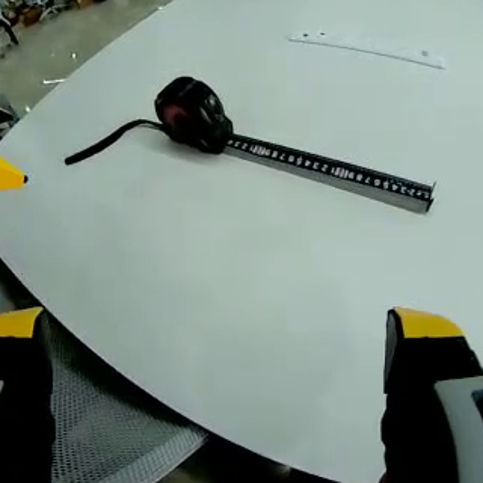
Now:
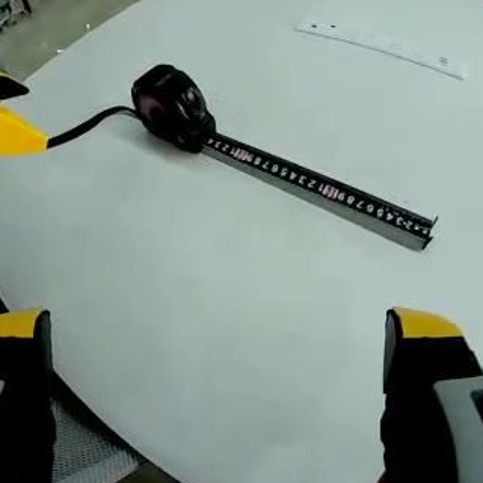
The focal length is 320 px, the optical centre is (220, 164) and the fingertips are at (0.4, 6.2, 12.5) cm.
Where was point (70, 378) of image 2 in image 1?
[124, 368]
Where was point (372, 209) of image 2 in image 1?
[378, 182]
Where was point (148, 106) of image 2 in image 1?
[172, 114]
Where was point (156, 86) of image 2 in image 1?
[179, 96]
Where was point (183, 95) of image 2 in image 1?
[205, 102]
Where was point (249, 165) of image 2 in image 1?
[268, 158]
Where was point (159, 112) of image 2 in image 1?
[183, 118]
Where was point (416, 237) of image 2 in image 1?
[418, 201]
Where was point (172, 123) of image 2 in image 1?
[197, 127]
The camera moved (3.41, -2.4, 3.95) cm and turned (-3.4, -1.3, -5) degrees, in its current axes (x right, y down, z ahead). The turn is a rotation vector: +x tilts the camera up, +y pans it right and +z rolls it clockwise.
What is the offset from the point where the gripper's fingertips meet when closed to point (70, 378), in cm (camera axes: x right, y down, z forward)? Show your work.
In image 1: (124, 368)
Lens distortion: too large to triangulate
Depth by eye ~ 20.7 cm
Right of the camera ~ -12.8 cm
Down from the camera ~ 18.3 cm
Offset = (right, down, depth) - fingertips = (-12.8, 18.3, 20.7) - (0.4, 6.2, 12.5) = (-13.2, 12.1, 8.2) cm
If I closed now, would that point be between the fingertips? no
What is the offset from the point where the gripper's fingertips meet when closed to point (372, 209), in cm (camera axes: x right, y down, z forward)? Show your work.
In image 1: (378, 182)
Lens distortion: noticeable, but triangulation still works here
With the camera's turn undone = (378, 182) rotated by (3.4, 1.3, 5) degrees = (385, 177)
Parallax in y = 177 - 209 = -32 px
Pixels from centre = 177 - 164 = 13 px
Depth = (focal length * move down - pixels from centre * move ahead) / parallax = (320 * (-2.4) - 13 * 3.95) / (-32) = (-768 - 51.35) / (-32) = -819.35 / (-32) = 25.6 cm
Right of the camera ~ 13.3 cm
Down from the camera ~ 3.9 cm
Offset = (right, down, depth) - fingertips = (13.3, 3.9, 25.6) - (0.4, 6.2, 12.5) = (12.9, -2.3, 13.1) cm
If I closed now, would that point be between the fingertips? no
